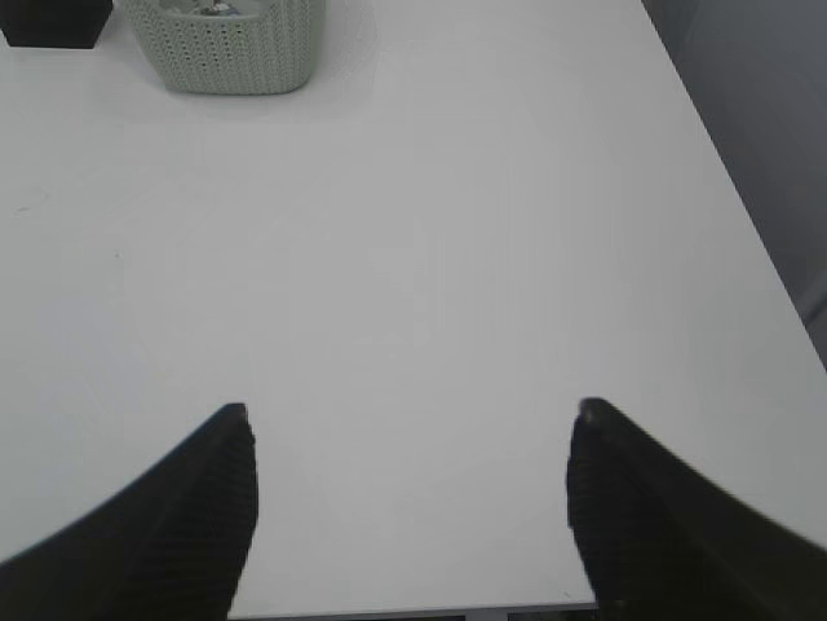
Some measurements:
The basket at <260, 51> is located 42.7cm from the end effector's fingertips.
